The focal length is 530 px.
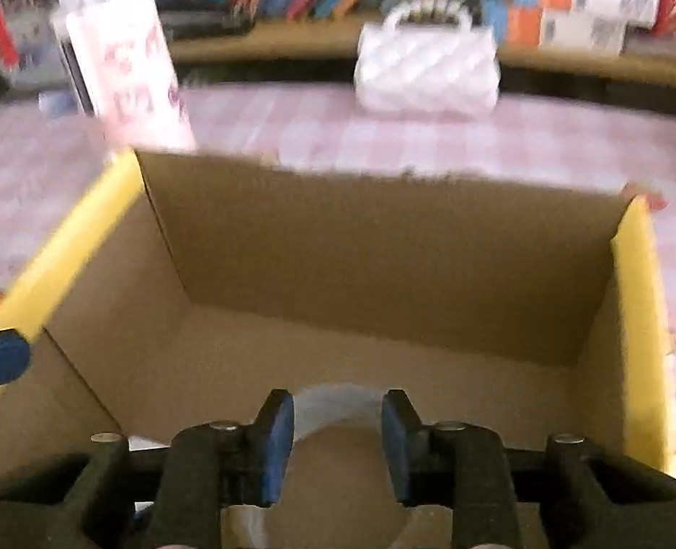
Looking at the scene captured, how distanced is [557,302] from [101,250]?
0.703ft

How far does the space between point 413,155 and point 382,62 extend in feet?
0.297

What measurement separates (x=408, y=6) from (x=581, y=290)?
1.259 feet

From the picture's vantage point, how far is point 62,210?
0.422 m

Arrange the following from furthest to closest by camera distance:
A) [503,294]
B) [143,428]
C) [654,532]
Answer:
[143,428]
[503,294]
[654,532]

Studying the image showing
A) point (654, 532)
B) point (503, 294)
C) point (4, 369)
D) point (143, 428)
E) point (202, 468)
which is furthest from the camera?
point (143, 428)

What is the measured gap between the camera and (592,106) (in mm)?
462

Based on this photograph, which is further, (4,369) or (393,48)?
(393,48)

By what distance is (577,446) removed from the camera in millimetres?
87

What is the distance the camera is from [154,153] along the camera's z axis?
0.802 ft

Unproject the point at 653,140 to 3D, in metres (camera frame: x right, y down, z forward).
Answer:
(0.286, -0.122, 0.418)

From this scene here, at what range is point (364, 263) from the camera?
0.257 m

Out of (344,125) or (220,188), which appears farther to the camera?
(344,125)

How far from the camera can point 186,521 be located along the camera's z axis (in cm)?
6.3

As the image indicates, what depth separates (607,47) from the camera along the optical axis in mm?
451

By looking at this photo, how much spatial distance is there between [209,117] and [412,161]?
211 millimetres

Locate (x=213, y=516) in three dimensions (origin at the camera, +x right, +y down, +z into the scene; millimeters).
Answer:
(-16, 32, 65)

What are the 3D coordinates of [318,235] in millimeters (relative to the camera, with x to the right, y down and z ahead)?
(-9, -18, 252)

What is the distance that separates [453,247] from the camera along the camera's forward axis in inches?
9.16

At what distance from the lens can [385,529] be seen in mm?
228

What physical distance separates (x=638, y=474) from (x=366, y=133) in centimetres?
40.4

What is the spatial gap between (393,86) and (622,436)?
0.352 metres

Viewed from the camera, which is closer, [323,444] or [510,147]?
[323,444]
